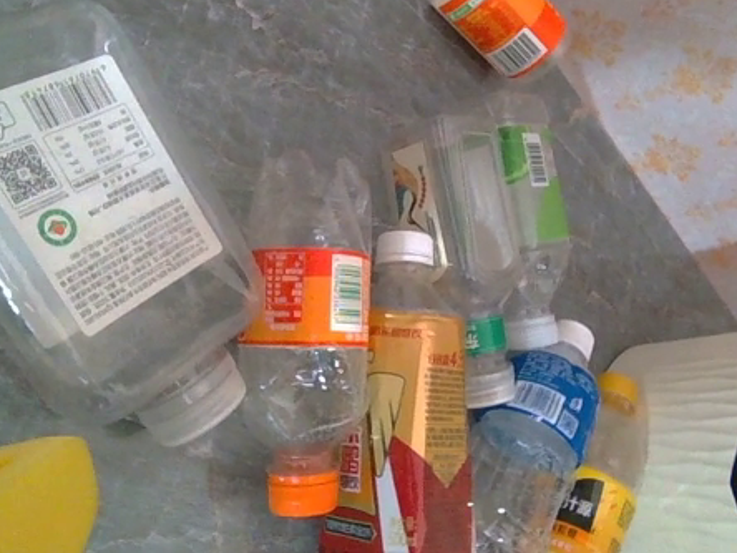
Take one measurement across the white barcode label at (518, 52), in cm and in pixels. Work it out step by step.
True span ≈ 3.4 cm
Opposite edges: (497, 67), (538, 39)
Span in the image = √((538 - 497)² + (67 - 39)²) = 50 px
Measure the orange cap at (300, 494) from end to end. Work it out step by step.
True span ≈ 2.9 cm
Opposite edges: (269, 496), (337, 493)
Span in the image = √((337 - 269)² + (496 - 493)²) = 68 px
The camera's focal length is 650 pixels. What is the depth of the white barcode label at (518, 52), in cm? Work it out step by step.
Distance from the camera = focal length · true span / span in the image = 650 · 3.4 / 50 = 44.2 cm
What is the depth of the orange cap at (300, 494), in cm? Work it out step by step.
Distance from the camera = focal length · true span / span in the image = 650 · 2.9 / 68 = 27.7 cm
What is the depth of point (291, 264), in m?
0.277
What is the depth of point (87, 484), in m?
0.097
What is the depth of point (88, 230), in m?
0.223
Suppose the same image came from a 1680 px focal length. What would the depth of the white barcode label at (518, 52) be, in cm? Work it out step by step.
Distance from the camera = focal length · true span / span in the image = 1680 · 3.4 / 50 = 114.2 cm
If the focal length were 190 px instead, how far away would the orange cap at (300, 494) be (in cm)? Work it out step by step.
Distance from the camera = focal length · true span / span in the image = 190 · 2.9 / 68 = 8.1 cm
